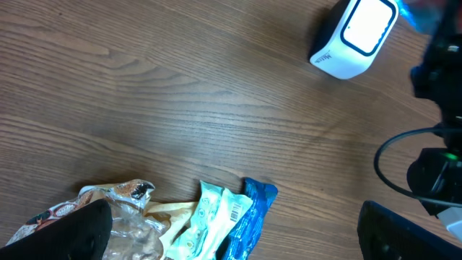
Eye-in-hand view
Work out how far left or right the pale green packet is from the claw.
=> left 0.4in
Determine if the end effector, advanced 3in along its pointing direction, would still be short of the pale green packet. (yes/no)
=> yes
does the gripper need to shift left to line up with the small white barcode scanner
(yes/no)
=> no
up or down, tool frame, gripper line to the small white barcode scanner, how far
=> up 2.5in
